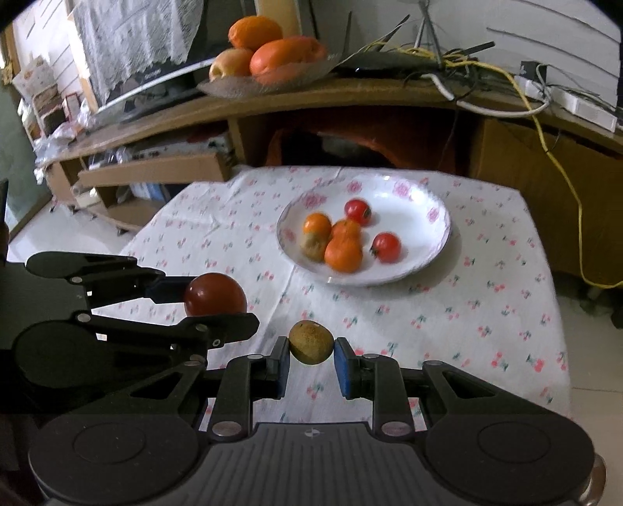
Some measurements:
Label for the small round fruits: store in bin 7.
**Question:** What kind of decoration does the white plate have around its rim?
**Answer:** It has pink flower designs around the rim.

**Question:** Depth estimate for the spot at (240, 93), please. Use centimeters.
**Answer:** 37.7

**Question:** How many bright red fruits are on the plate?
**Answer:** Two

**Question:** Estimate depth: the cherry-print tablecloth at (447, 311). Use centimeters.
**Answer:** 23.5

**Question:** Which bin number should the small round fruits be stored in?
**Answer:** They should be stored in bin 7.

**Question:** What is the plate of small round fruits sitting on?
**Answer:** A table covered with a floral cloth

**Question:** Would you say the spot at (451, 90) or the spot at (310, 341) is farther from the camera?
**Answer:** spot at (451, 90)

